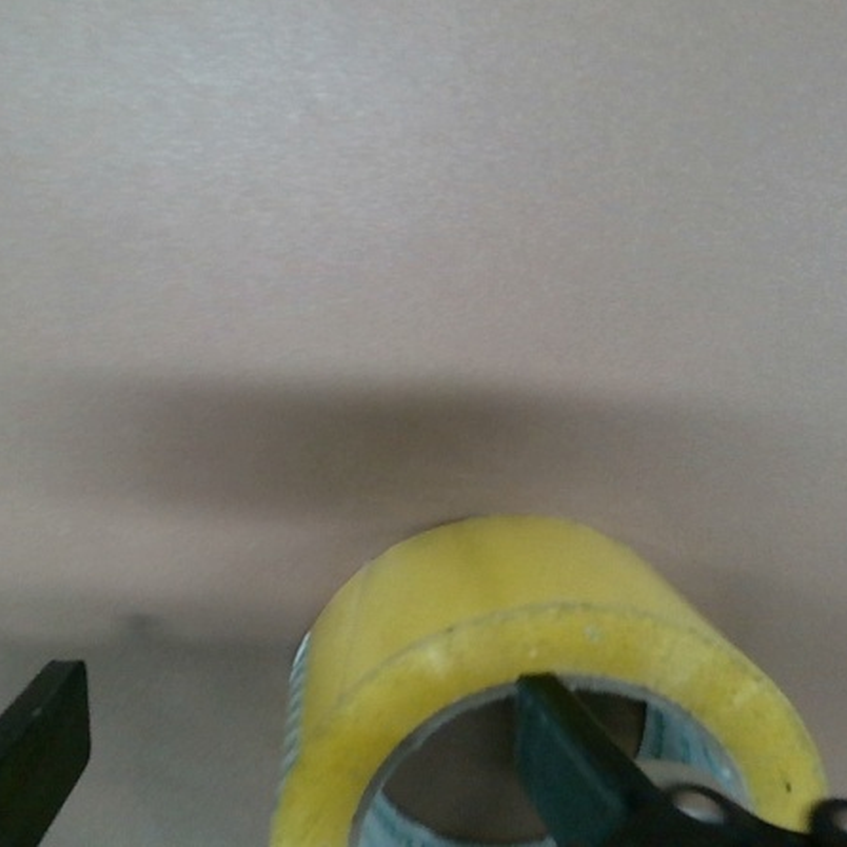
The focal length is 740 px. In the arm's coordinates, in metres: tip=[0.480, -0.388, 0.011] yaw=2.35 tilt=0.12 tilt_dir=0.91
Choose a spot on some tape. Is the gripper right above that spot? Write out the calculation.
Tape: at (474, 604)
Spot straight below the gripper: (306, 677)
Gap right in the image ≈ 0.032 m
Gap up in the image ≈ 0.031 m
Image right, in the arm's axes = (cos(yaw), sin(yaw)) = (cos(2.35), sin(2.35)) = (-0.703, 0.711)
Image up, in the arm's axes = (-sin(yaw), cos(yaw)) = (-0.711, -0.703)
Move = gap right × image right + gap up × image up = 0.032 × (-0.703, 0.711) + 0.031 × (-0.711, -0.703) = (-0.045, 0.001) m
Goal = tip + move = (0.480, -0.388) + (-0.045, 0.001) = (0.435, -0.387) m
Length of the move = √((-0.045)² + 0.001²) = 0.045 m
Lined up (within 0.02 m)? 0.045 ≥ 0.02, so no
